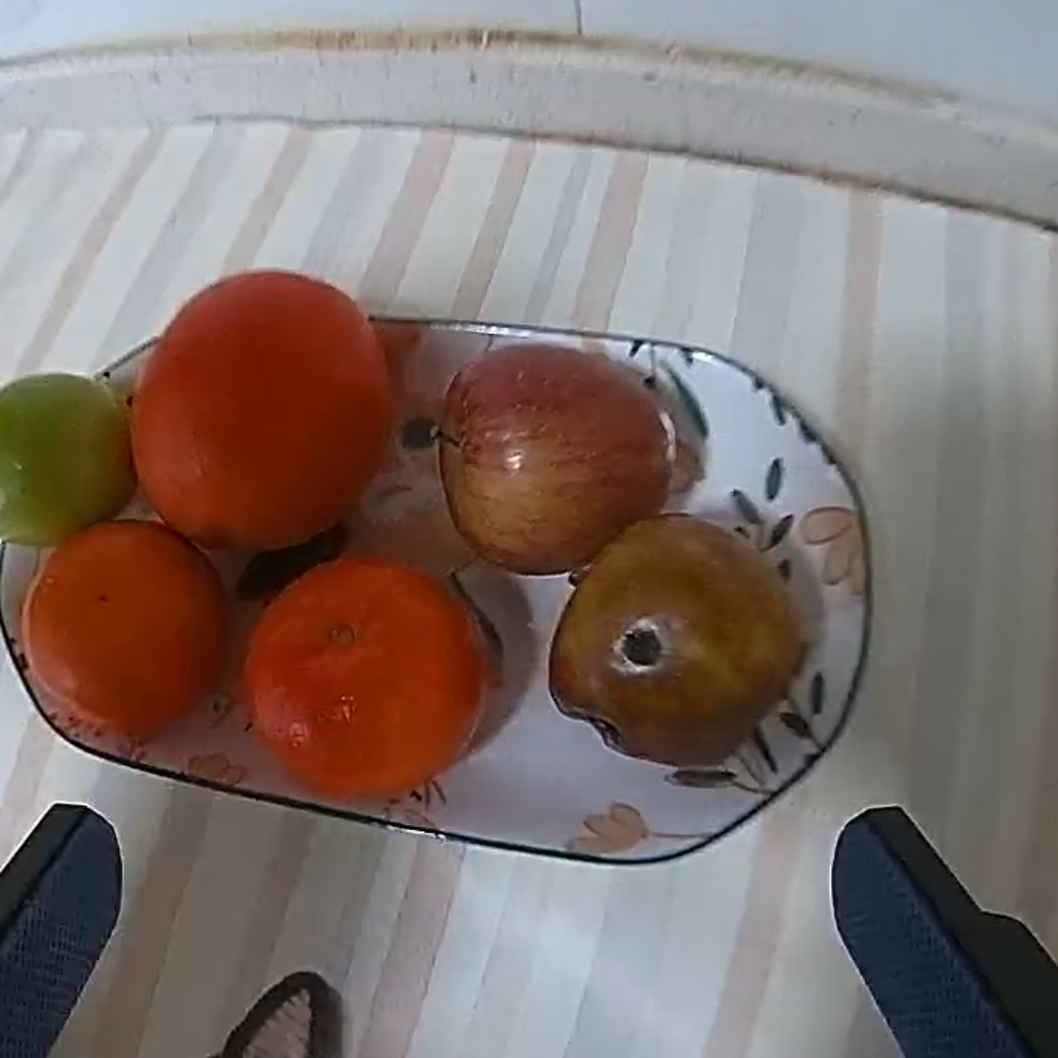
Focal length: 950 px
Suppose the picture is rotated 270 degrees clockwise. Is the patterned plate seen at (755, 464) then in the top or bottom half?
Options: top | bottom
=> top
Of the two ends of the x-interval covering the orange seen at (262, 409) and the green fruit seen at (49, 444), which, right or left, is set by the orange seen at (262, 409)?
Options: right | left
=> right
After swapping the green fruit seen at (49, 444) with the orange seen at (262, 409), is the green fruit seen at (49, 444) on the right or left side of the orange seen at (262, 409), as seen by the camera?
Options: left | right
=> right
